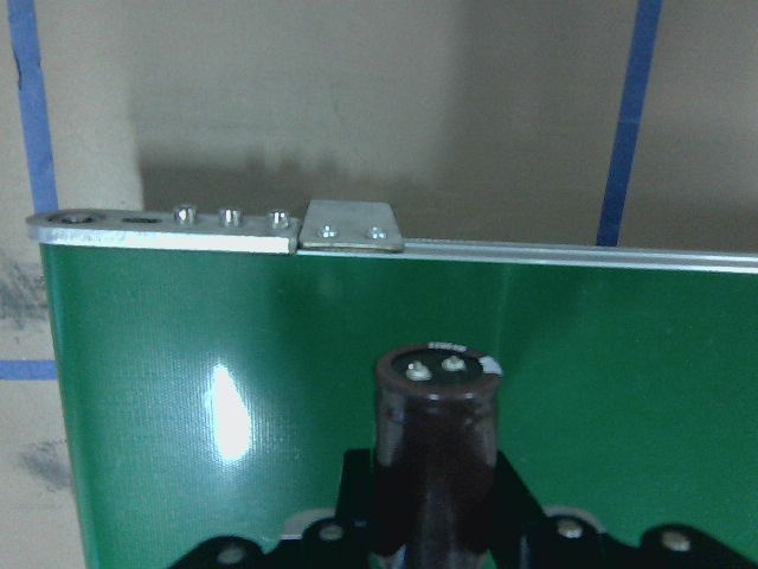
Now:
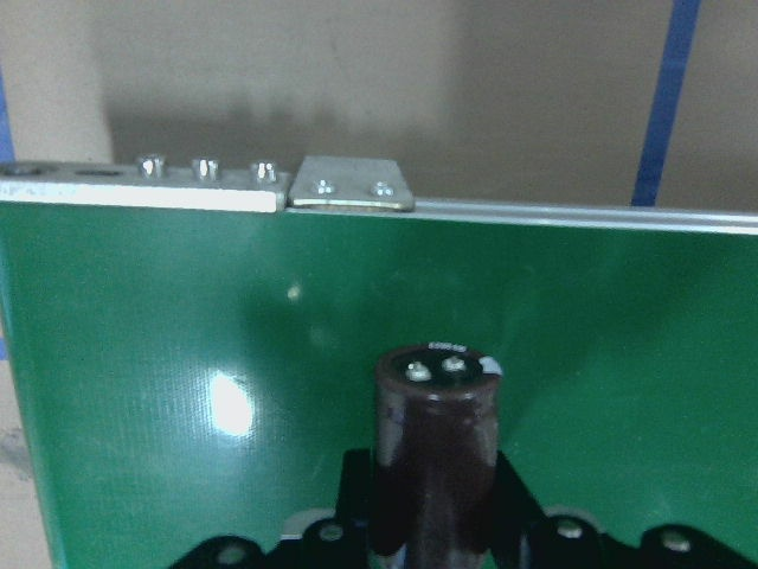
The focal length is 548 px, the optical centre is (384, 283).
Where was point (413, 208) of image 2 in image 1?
[403, 249]
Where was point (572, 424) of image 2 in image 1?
[541, 434]
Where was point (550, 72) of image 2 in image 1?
[522, 129]
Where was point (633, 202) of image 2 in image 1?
[598, 239]
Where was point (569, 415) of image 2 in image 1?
[538, 426]
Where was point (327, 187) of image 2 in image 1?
[331, 232]
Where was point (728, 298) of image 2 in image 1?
[671, 324]
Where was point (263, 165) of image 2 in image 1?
[278, 213]
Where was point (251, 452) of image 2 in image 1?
[263, 458]
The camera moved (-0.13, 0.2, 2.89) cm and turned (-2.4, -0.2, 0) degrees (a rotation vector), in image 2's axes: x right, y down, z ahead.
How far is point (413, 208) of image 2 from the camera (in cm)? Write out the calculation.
Match in image 1: (403, 249)
Lens distortion: small
With the camera's turn undone = (403, 249) rotated by (2.4, 0.2, 0) degrees = (405, 226)
Parallax in y = 226 - 208 = 18 px
Pixels from centre = 226 - 283 = -57 px
Depth = (focal length * move down - pixels from centre * move ahead) / parallax = (548 * 0.2 - (-57) * 2.89) / 18 = (109.6 - (-164.73)) / 18 = 274.33 / 18 = 15.2 cm
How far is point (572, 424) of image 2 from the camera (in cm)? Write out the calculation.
Match in image 1: (541, 434)
Lens distortion: small
With the camera's turn undone = (541, 434) rotated by (2.4, 0.2, 0) degrees = (541, 410)
Parallax in x = 541 - 572 = -31 px
Pixels from centre = 541 - 384 = 157 px
Depth = (focal length * move right - pixels from centre * move ahead) / parallax = (548 * (-0.13) - 157 * 2.89) / (-31) = (-71.24 - 453.73) / (-31) = -524.97 / (-31) = 16.9 cm
